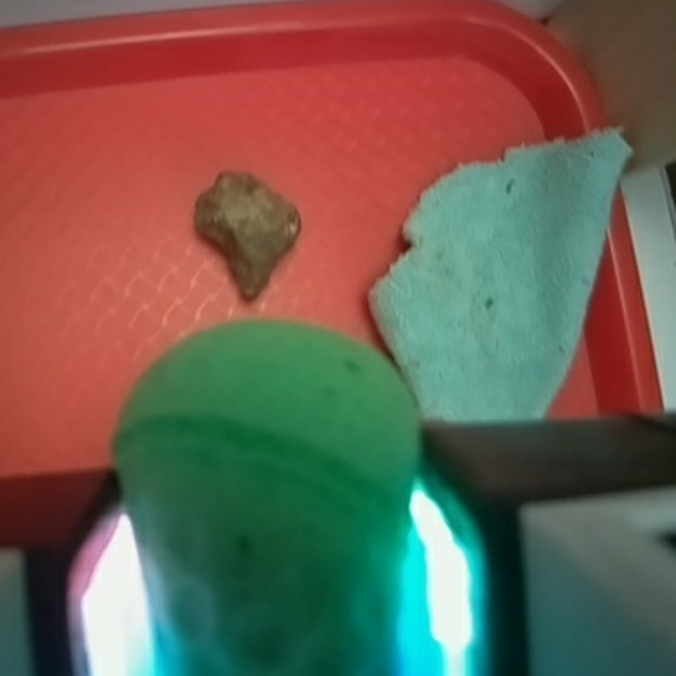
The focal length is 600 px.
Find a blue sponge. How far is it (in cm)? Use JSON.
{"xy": [477, 311], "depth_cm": 20.9}
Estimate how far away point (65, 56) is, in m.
0.202
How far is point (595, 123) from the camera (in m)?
0.221
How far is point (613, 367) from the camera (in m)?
0.217
